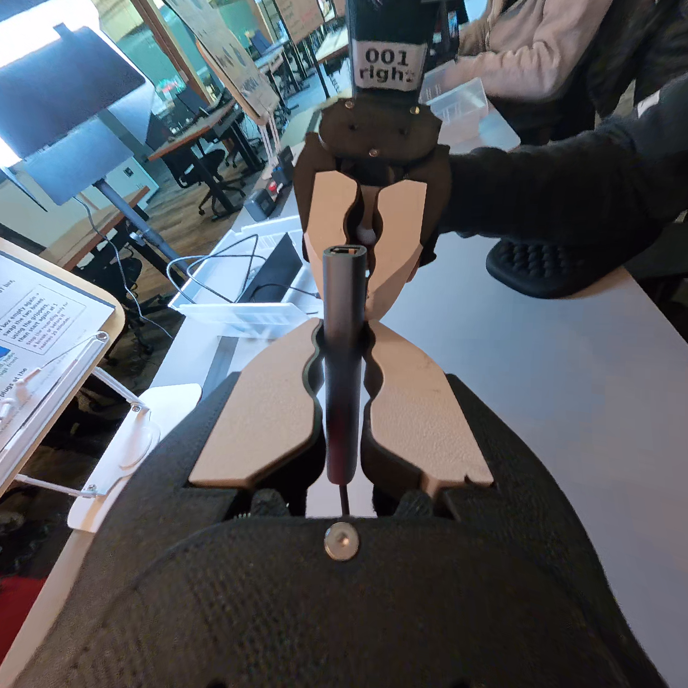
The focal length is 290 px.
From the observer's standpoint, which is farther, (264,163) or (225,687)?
(264,163)

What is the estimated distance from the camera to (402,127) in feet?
0.57

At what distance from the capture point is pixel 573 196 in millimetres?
279

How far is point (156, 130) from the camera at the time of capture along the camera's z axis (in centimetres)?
300.1

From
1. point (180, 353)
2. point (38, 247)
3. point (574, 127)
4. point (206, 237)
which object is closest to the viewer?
point (180, 353)

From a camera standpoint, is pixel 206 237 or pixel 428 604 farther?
pixel 206 237

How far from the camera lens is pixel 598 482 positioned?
233mm

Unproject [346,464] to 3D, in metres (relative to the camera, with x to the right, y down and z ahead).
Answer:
(0.001, 0.056, 0.133)

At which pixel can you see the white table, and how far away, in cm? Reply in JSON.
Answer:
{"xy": [520, 373], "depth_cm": 30.7}

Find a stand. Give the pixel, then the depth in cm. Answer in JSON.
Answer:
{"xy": [133, 448], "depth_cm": 45.9}

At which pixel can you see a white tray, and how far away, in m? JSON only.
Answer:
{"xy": [239, 314], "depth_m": 0.443}

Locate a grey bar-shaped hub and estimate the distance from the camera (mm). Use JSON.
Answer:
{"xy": [344, 373], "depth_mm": 118}

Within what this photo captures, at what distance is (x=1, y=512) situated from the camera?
1501 mm

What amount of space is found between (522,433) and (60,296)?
574 mm

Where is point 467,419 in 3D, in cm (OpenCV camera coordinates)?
(3.4, 2.0, 7.8)

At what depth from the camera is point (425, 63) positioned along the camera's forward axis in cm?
15.9

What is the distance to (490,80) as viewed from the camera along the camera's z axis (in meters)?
0.73

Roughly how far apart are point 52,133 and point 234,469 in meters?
0.49

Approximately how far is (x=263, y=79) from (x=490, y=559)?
140.6cm

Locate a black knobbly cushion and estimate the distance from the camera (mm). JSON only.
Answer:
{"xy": [550, 268], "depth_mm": 345}

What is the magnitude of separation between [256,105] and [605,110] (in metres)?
0.98

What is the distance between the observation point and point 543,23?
66.0cm
